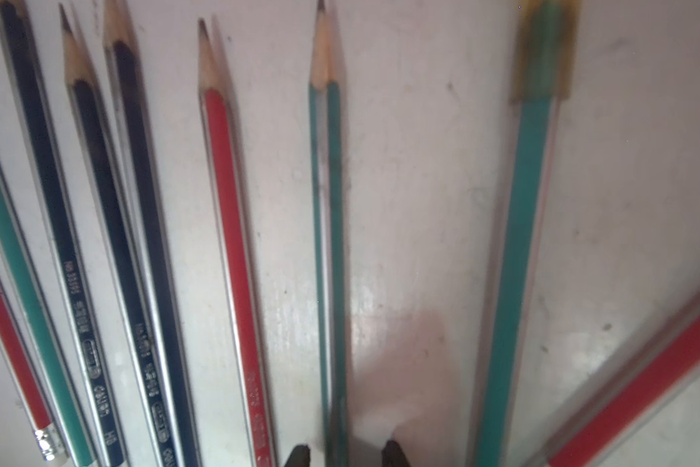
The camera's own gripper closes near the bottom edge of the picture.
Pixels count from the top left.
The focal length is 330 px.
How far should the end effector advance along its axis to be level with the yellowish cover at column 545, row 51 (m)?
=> 0.011
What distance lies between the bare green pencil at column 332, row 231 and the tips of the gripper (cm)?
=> 6.1
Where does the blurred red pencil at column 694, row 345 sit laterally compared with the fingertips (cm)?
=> right by 6.7
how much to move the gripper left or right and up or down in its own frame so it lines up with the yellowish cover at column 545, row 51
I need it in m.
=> right by 0.036, up by 0.094
